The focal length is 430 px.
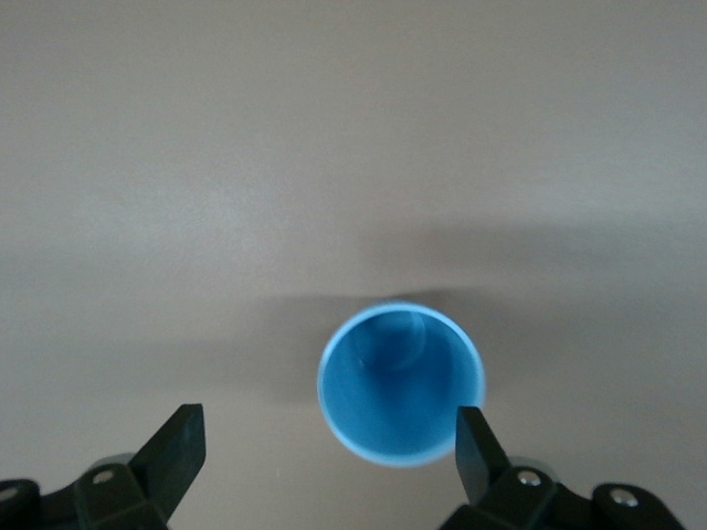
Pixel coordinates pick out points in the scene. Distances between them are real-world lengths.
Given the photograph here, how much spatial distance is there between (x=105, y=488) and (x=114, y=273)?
0.806 ft

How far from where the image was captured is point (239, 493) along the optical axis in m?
0.326

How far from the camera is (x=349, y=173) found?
0.302 m

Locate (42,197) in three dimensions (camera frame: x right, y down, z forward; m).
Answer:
(-0.228, -0.053, 0.307)

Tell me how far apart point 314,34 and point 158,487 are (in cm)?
28.5

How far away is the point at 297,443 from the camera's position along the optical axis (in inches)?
12.65

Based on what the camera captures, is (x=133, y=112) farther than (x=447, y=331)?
Yes

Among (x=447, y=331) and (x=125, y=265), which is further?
(x=125, y=265)

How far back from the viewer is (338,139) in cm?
30.0

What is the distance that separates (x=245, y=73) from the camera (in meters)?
0.297

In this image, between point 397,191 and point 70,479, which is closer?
point 397,191

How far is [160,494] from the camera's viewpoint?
119mm

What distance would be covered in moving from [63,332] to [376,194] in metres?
0.253

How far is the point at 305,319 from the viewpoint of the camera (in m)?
0.312

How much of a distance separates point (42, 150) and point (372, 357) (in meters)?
0.280

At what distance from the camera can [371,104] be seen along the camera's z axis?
298 millimetres

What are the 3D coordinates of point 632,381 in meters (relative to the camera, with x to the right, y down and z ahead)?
(0.203, 0.082, 0.312)

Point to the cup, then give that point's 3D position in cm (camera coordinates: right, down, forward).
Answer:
[400, 381], at (3.0, 7.7, 29.3)
